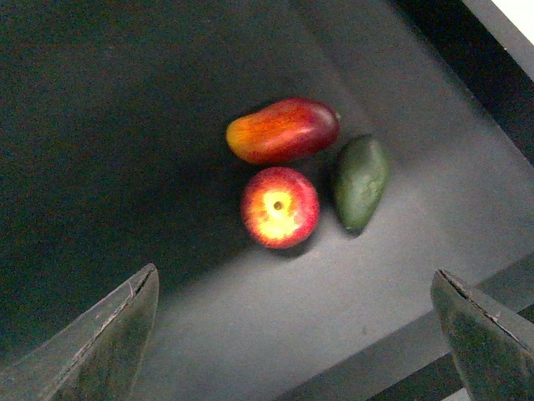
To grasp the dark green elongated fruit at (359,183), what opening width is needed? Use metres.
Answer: Probably around 0.052 metres.
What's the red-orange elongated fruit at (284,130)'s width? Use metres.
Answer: Somewhere near 0.062 metres.
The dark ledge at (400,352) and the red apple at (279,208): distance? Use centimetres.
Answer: 18.6 centimetres
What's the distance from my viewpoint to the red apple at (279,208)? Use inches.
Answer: About 11.8 inches.
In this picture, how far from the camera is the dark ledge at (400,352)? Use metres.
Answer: Close to 0.322 metres.
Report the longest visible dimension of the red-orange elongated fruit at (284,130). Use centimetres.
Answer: Somewhere around 11.8 centimetres.
